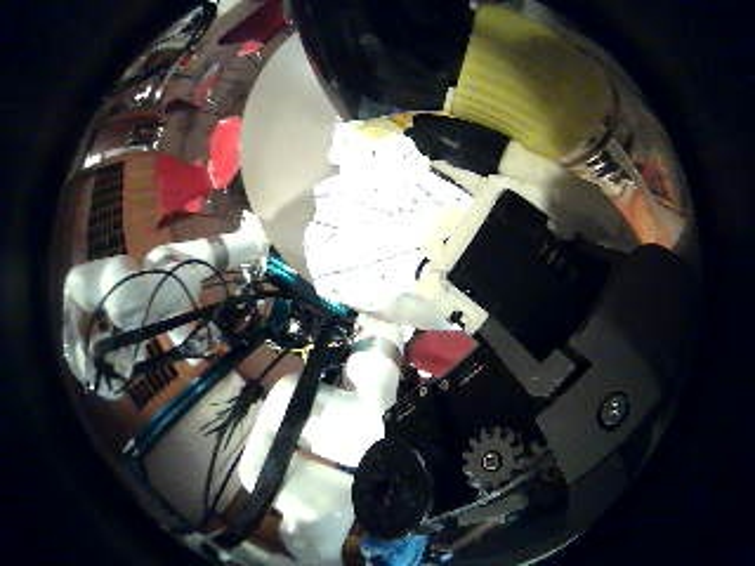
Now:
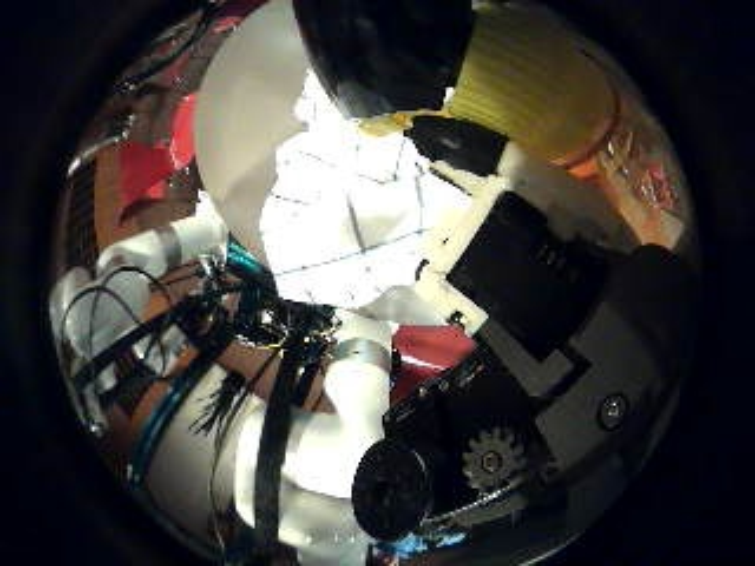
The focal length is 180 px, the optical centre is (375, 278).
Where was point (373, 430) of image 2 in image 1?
[380, 404]
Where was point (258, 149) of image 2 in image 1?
[299, 183]
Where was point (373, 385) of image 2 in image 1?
[384, 372]
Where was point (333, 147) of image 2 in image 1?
[358, 187]
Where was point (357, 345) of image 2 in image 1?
[374, 341]
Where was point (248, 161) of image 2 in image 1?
[291, 191]
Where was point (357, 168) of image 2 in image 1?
[375, 203]
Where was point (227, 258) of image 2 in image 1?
[266, 269]
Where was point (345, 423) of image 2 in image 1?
[358, 397]
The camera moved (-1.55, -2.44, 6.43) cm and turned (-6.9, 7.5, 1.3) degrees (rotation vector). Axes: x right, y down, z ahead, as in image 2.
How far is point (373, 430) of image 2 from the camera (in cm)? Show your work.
In image 1: (380, 404)
Lens distortion: too large to triangulate
Depth by eye ≈ 15.3 cm
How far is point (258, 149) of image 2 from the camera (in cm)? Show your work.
In image 1: (299, 183)
Lens distortion: too large to triangulate
Depth by eye ≈ 20.9 cm
